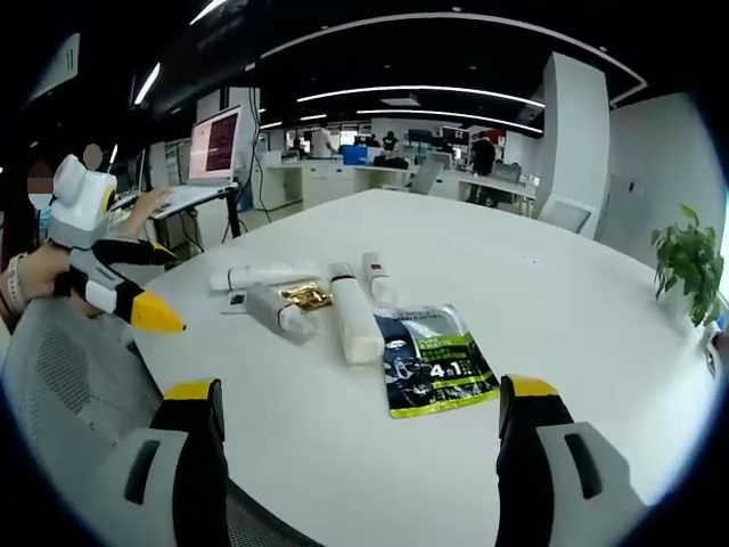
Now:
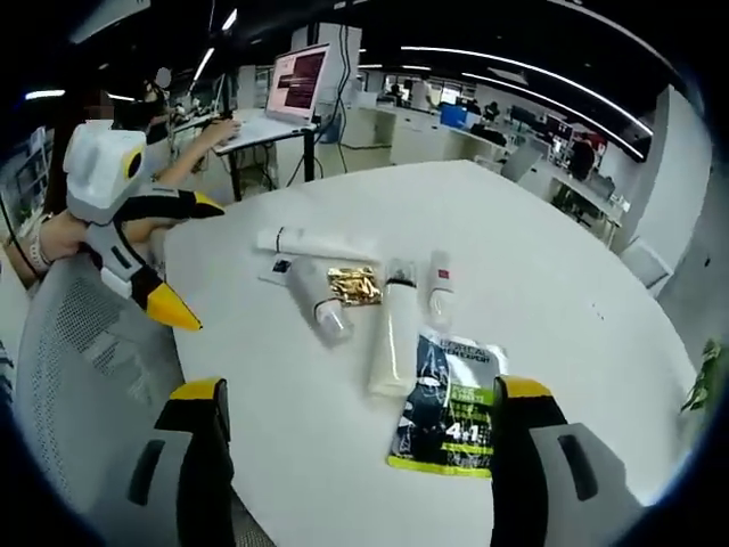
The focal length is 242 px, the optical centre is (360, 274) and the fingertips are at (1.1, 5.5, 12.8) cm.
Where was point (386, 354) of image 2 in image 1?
[351, 324]
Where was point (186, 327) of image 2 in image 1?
[169, 330]
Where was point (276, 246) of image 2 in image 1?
[228, 285]
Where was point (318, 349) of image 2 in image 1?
[288, 348]
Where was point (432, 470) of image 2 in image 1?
[432, 409]
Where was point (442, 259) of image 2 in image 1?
[372, 257]
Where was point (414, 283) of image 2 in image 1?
[353, 276]
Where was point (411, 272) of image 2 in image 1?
[347, 269]
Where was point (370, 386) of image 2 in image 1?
[347, 355]
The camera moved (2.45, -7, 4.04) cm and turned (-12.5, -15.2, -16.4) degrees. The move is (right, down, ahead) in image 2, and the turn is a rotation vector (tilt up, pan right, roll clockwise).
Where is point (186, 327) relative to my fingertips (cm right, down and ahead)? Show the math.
Match in image 1: (169, 330)
Lens distortion: too large to triangulate
Depth ≈ 14.3 cm
Right of the camera ≈ -13.1 cm
Down from the camera ≈ 4.0 cm
From the fingertips = (right, down, depth) − fingertips = (-13.1, 4.0, 14.3) − (1.1, 5.5, 12.8) = (-14.2, -1.5, 1.5) cm
Between the fingers? no
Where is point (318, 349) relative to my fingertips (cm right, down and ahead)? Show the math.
Match in image 1: (288, 348)
Lens distortion: small
With the camera's turn undone = (288, 348) rotated by (12.5, 15.2, 16.4) degrees = (346, 279)
Disparity in y = 279 − 349 = -70 px
Pixels from centre = 279 − 274 = 5 px
Depth = (focal length × move down − pixels from centre × move ahead) ÷ disparity = (242 × (-7) − 5 × 4.04) ÷ (-70) = (-1694 − 20.2) ÷ (-70) = -1714.2 ÷ (-70) = 24.5 cm
Right of the camera ≈ -4.5 cm
Down from the camera ≈ 8.0 cm
From the fingertips = (right, down, depth) − fingertips = (-4.5, 8.0, 24.5) − (1.1, 5.5, 12.8) = (-5.6, 2.5, 11.7) cm
Between the fingers? no
